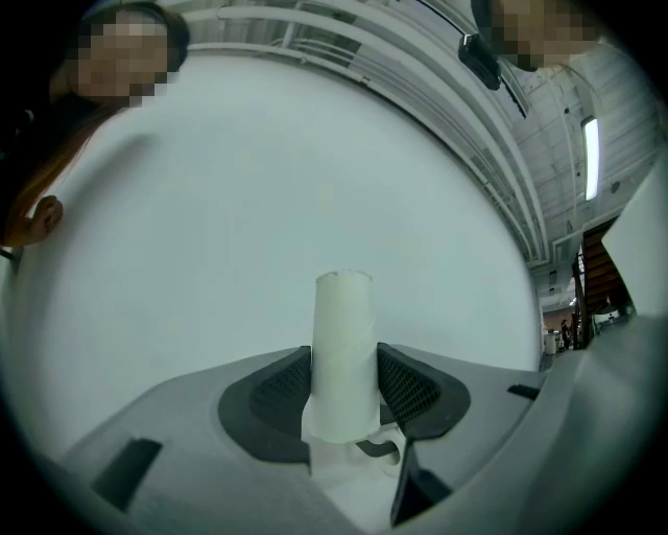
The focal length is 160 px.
| pixel (x=370, y=202) farther than the empty tube at (x=343, y=355) by | 24.6 cm |
| pixel (x=247, y=312) range from camera | 18.7 cm |
| pixel (x=449, y=152) to the empty tube at (x=343, y=355) dist | 157.5 cm |
| lens-to-pixel (x=449, y=152) distance | 93.8 cm |
| camera depth of pixel (x=476, y=299) | 44.8 cm |
| distance camera to pixel (x=304, y=228) | 25.6 cm |
| pixel (x=353, y=295) camera range | 10.8 cm |
